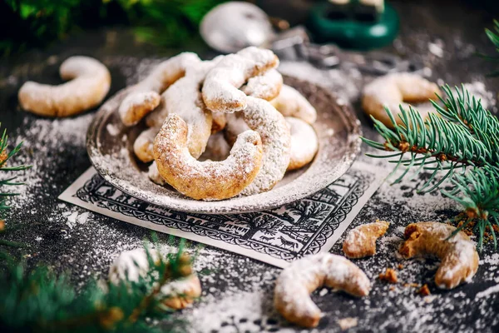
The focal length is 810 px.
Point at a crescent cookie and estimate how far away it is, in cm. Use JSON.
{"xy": [207, 170], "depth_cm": 46.8}
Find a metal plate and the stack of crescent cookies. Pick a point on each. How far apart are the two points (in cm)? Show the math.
Metal plate: at (286, 191), depth ≈ 47.9 cm
Stack of crescent cookies: at (219, 123), depth ≈ 50.9 cm
Gap in the image plane ≈ 5.8 cm
Depth gap = 50.9 - 47.9 = 3.0 cm
Distance = sqrt(gap in the image plane^2 + depth gap^2) = sqrt(5.8^2 + 3.0^2) = 6.5 cm
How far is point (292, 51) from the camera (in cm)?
66.5
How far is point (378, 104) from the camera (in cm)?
58.2
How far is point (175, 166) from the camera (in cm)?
46.9
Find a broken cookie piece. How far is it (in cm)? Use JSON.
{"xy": [443, 250], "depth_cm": 45.4}
